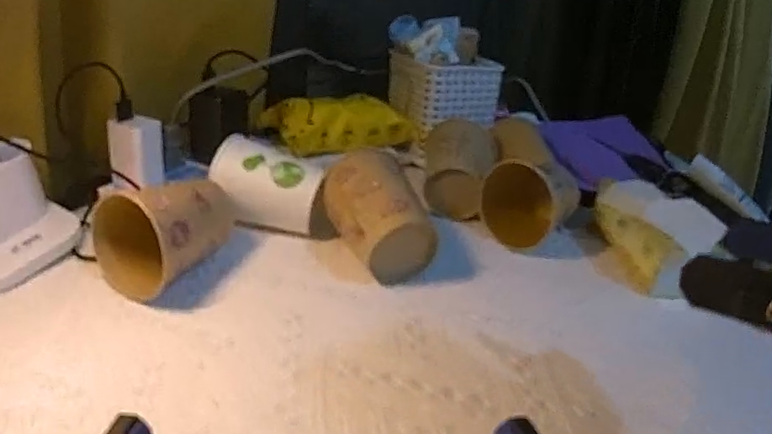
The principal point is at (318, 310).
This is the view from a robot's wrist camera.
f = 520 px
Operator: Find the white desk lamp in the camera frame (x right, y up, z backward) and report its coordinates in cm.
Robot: (-24.3, 4.9, -33.9)
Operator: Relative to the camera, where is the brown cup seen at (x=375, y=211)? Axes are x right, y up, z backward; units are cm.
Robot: (3.7, 5.2, -33.5)
